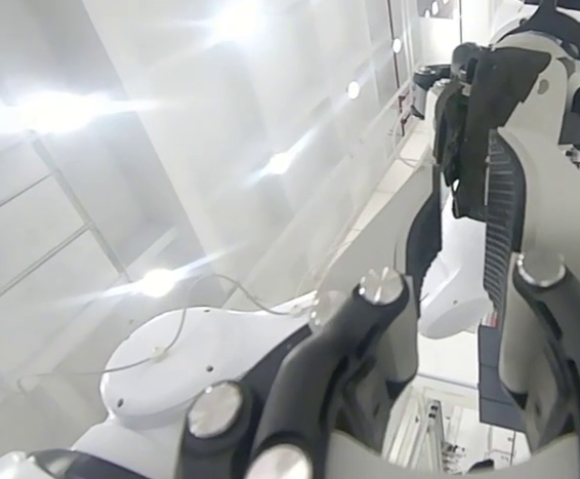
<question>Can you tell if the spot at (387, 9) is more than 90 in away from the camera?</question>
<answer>yes</answer>
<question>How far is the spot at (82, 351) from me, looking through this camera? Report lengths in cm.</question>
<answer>400.9 cm</answer>
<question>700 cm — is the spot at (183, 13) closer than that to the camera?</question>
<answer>yes</answer>
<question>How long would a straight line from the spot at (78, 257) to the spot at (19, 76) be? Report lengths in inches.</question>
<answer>47.6 in</answer>
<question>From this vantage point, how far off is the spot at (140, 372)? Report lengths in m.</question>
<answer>0.512 m</answer>
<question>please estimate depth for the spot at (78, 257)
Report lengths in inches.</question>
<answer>150.8 in</answer>
